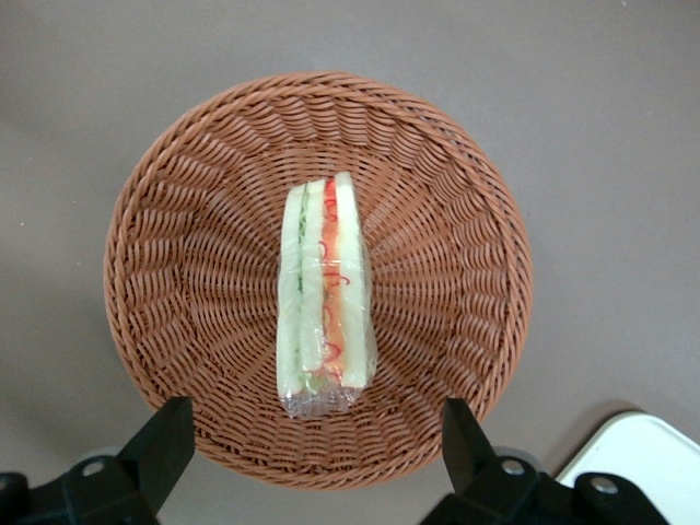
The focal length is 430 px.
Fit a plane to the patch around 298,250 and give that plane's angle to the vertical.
Approx. 45°
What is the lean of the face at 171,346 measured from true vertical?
Approx. 29°
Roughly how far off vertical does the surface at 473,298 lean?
Approx. 25°
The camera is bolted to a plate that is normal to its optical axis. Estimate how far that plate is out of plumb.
Approx. 80°
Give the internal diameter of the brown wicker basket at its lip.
Approx. 10.7 in
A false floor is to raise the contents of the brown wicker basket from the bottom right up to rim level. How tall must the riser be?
Approx. 1.8 in
